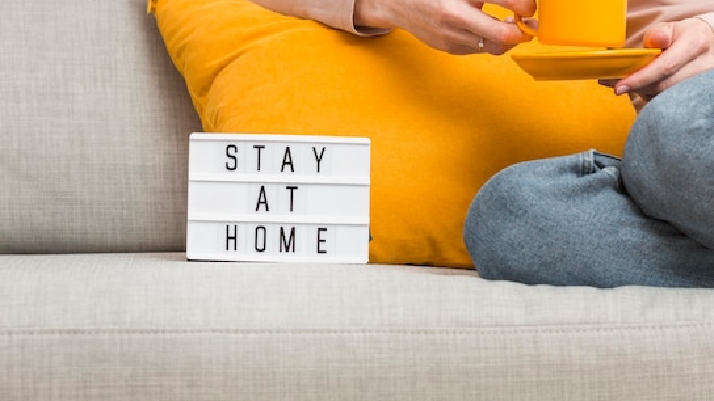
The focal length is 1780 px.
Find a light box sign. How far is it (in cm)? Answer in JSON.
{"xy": [278, 198], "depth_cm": 176.8}
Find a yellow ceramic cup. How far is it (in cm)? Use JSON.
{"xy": [580, 9], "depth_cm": 172.7}
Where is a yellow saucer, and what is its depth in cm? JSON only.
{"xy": [586, 63], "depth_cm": 169.7}
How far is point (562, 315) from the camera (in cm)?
158.4
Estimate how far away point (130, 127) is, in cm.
205.1
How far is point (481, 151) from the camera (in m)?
1.906
